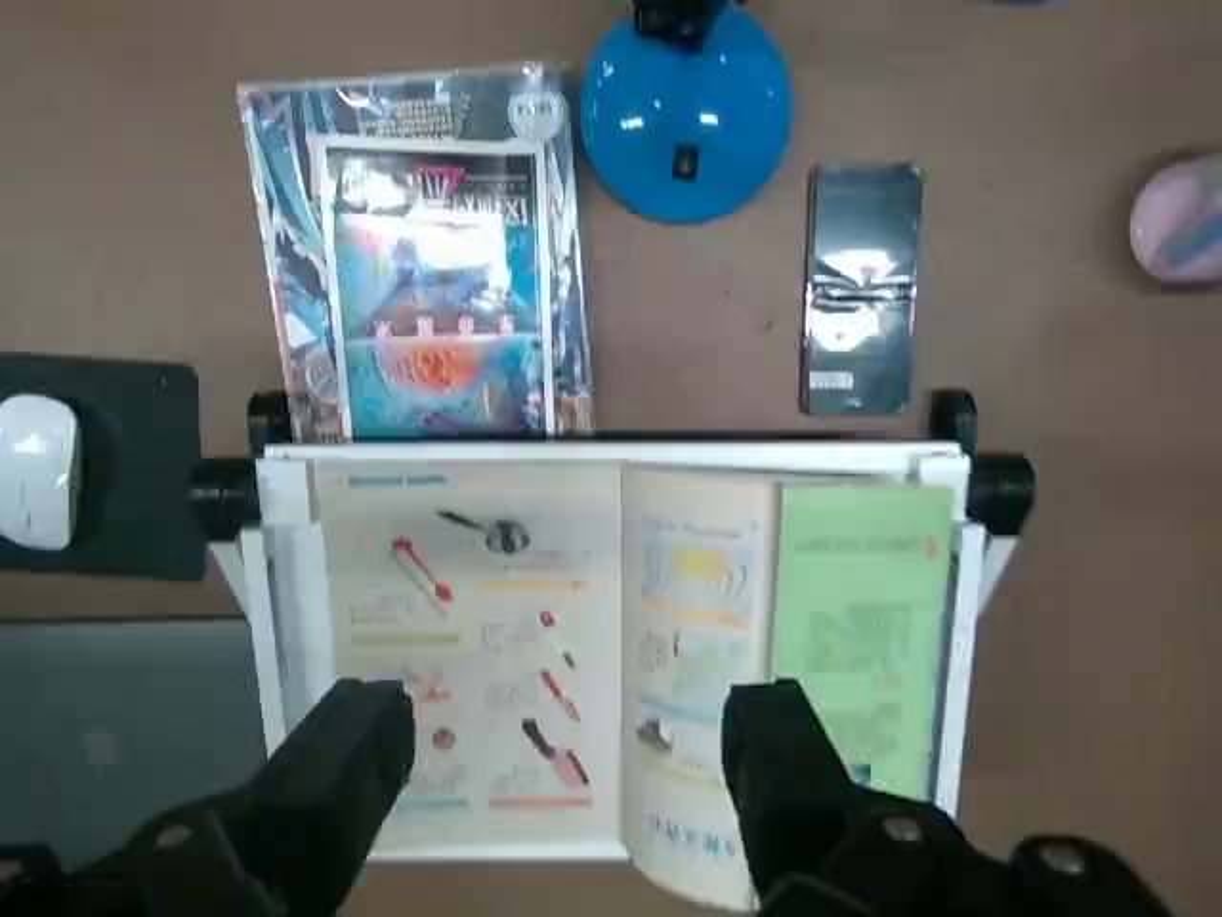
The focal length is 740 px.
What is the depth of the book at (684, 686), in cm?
41.0
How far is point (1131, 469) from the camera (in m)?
0.53
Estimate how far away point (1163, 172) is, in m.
0.48
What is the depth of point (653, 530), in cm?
39.2
